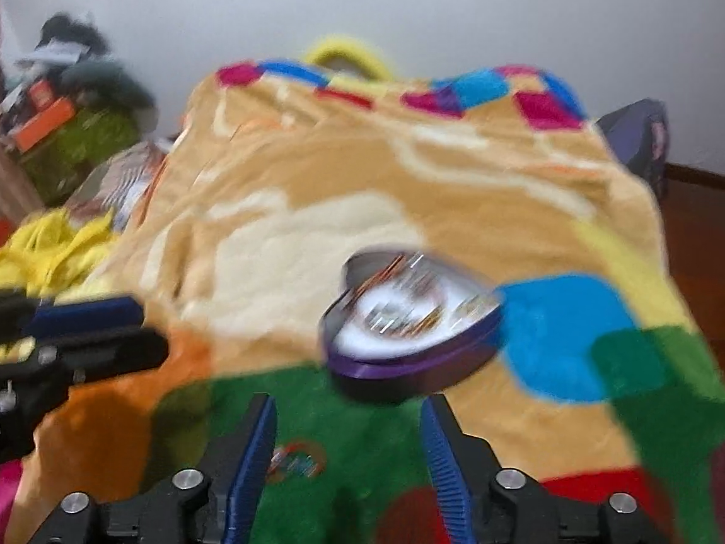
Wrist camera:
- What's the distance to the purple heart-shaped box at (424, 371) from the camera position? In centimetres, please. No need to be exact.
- 18 cm.
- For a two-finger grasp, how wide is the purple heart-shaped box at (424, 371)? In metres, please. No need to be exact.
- 0.09 m.
